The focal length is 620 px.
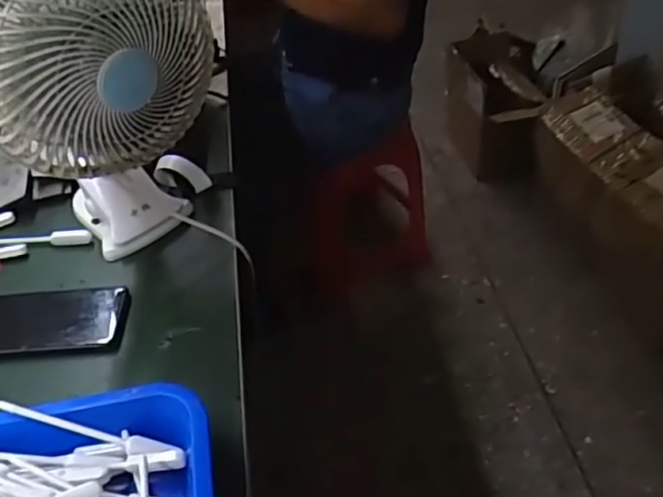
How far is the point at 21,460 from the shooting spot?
45.7 cm

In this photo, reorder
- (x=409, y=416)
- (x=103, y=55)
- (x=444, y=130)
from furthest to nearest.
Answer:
(x=444, y=130) > (x=409, y=416) > (x=103, y=55)

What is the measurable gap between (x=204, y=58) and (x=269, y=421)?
116.0 cm

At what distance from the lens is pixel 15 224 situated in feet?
2.313

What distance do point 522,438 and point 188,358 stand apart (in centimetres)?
90.9

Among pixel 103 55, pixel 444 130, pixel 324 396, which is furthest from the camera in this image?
pixel 444 130

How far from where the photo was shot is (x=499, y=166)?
1693 mm

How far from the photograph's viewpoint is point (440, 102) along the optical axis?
74.57 inches

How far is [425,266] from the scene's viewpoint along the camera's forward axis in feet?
4.764

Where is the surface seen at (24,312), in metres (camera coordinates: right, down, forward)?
(-0.312, 0.066, 0.631)

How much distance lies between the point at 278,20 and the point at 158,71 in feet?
2.918

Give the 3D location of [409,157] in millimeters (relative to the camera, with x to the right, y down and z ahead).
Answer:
(173, -202, 1379)

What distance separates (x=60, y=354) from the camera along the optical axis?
0.577 meters

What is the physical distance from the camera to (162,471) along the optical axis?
0.459m

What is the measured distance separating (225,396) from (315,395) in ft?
3.169

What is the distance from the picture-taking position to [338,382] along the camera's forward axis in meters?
1.424

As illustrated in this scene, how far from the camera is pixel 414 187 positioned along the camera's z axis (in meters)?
1.430

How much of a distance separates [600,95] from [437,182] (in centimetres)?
48.1

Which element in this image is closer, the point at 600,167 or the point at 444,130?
the point at 600,167

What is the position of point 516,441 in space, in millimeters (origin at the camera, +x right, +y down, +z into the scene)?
(371, 388, 1248)

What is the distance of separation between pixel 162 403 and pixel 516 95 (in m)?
1.407

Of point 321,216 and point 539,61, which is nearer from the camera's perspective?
point 321,216
